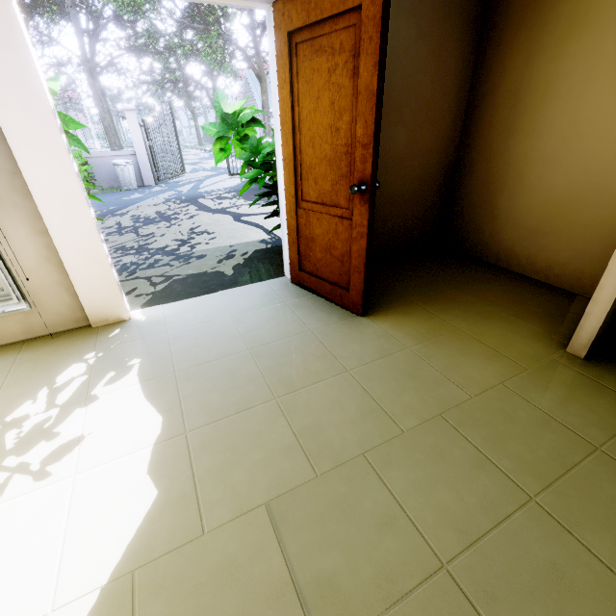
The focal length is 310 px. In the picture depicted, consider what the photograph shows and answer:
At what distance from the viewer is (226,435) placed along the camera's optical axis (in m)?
1.59

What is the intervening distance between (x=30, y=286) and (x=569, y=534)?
3359 mm

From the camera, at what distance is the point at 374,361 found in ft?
6.73

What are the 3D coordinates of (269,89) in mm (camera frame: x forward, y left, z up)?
(28969, 3666, 20504)

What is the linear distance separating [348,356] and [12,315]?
8.15 feet

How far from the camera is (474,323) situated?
240 centimetres

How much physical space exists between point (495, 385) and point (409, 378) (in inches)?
19.4

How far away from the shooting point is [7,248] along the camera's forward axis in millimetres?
2098

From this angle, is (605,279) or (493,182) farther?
(493,182)

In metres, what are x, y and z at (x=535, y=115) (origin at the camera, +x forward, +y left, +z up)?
(2.71, -2.01, 1.70)

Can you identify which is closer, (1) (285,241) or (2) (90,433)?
(2) (90,433)

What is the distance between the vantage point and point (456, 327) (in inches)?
93.0

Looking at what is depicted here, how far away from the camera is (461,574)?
1070 millimetres

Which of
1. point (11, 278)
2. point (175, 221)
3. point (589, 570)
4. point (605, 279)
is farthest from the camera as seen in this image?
point (175, 221)

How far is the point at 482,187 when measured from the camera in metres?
3.30

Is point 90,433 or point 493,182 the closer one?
point 90,433

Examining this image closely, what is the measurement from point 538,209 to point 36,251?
13.7ft

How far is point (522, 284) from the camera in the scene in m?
2.96

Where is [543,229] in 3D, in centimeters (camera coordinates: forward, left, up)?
(288, -220, 73)

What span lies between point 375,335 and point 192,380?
4.32 feet

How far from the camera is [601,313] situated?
1.86 m

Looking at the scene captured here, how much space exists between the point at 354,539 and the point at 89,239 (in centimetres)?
249

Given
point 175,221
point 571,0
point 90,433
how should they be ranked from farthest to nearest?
point 175,221, point 571,0, point 90,433
